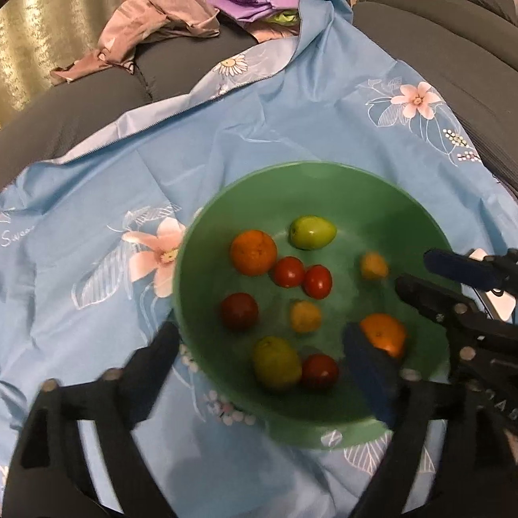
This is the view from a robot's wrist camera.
> Estimate the small yellow-orange ball's real width, not how big it looks in the image.
[1] 0.027 m
[2] 0.017 m
[1] 0.027 m
> Check which of the blue flowered cloth and the green bowl is farther from the camera.
[1] the blue flowered cloth
[2] the green bowl
[1] the blue flowered cloth
